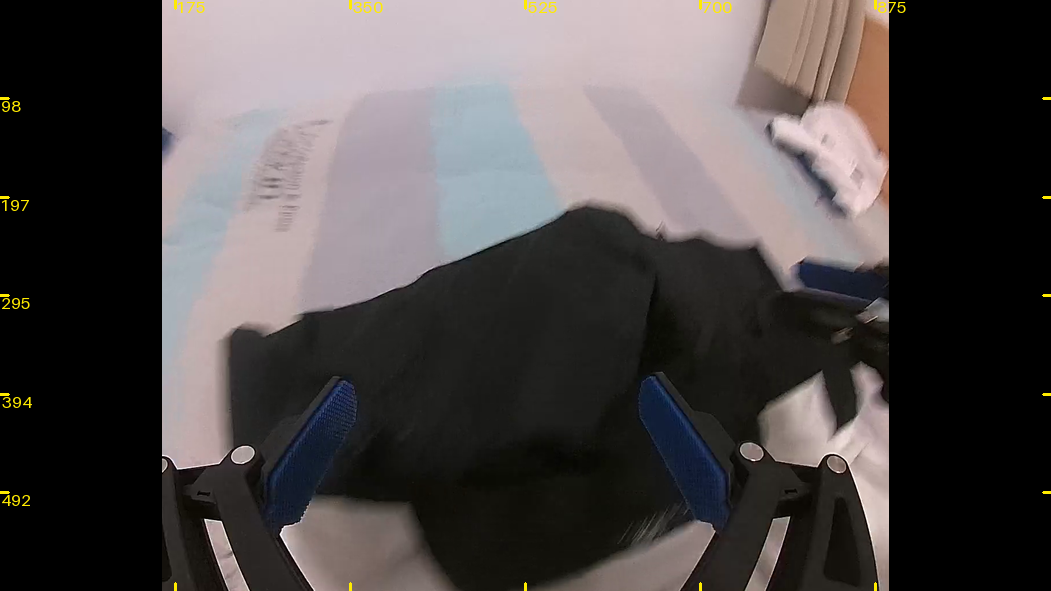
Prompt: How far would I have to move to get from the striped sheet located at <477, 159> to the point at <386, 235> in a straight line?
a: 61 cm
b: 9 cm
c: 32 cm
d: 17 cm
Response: d: 17 cm

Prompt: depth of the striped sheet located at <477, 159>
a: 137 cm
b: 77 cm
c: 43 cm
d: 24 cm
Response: c: 43 cm

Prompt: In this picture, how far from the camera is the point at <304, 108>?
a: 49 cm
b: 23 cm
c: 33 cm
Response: a: 49 cm

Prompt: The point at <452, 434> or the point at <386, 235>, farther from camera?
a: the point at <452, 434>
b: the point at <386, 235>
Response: b: the point at <386, 235>

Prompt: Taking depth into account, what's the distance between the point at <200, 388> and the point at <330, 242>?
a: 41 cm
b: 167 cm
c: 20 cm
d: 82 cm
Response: c: 20 cm

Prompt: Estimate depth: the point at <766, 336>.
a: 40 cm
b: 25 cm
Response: b: 25 cm

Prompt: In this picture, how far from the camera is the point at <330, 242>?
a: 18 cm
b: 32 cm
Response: b: 32 cm

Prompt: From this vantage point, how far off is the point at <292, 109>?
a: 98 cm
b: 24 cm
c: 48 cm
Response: c: 48 cm

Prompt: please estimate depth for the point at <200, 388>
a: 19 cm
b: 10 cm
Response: a: 19 cm

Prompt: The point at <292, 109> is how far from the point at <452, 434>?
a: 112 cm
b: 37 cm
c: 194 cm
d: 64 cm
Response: d: 64 cm

